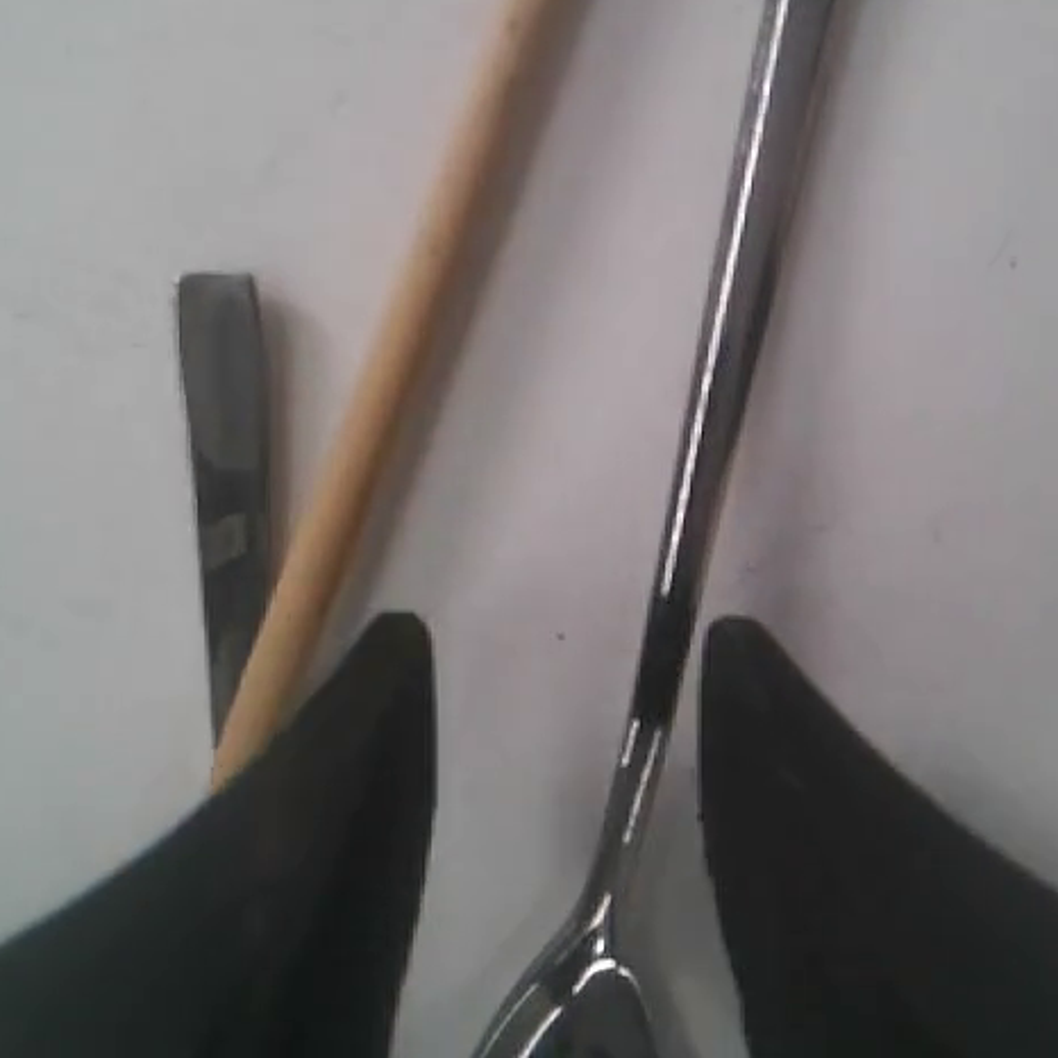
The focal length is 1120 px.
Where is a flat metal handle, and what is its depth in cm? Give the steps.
Position in the image: (221, 466)
Edge pixels: (218, 274), (243, 666)
Size in pixels = sqrt((243 - 218)^2 + (666 - 274)^2) = 393 px
Physical size: about 5.0 cm
Depth = focal length * physical size / size in pixels = 1120 * 5.0 / 393 = 14.2 cm
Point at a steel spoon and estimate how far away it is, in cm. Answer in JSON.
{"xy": [718, 398], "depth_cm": 13.8}
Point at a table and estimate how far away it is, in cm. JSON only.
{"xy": [1022, 421], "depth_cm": 13.6}
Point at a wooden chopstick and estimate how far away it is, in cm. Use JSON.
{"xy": [407, 330], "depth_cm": 13.9}
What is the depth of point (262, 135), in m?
0.140
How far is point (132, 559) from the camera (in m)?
0.142
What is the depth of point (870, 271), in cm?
13.7
